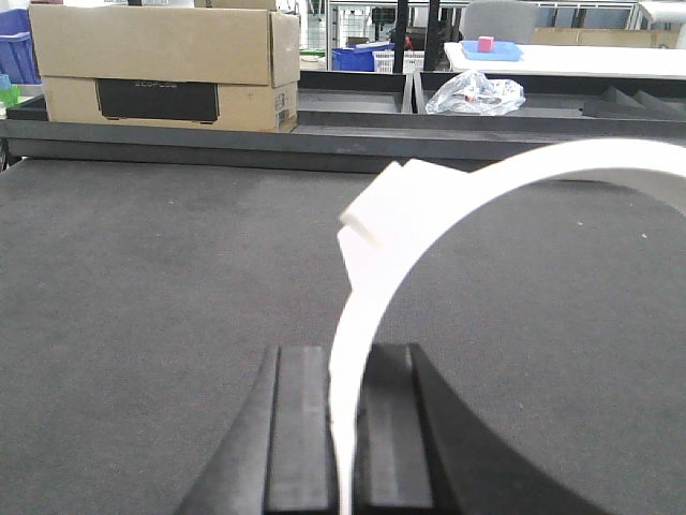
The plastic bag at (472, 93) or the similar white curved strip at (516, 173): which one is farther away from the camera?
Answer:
I think the plastic bag.
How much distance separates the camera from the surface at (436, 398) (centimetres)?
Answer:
The surface at (436, 398) sits about 9.2 cm away.
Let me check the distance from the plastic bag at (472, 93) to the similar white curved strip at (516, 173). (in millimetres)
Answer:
I'd say 1744 mm.
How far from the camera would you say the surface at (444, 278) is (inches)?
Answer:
Its depth is about 29.1 in.
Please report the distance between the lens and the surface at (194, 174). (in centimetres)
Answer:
Estimated at 105.6 cm.
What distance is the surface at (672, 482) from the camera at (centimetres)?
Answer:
Estimated at 46.3 cm.
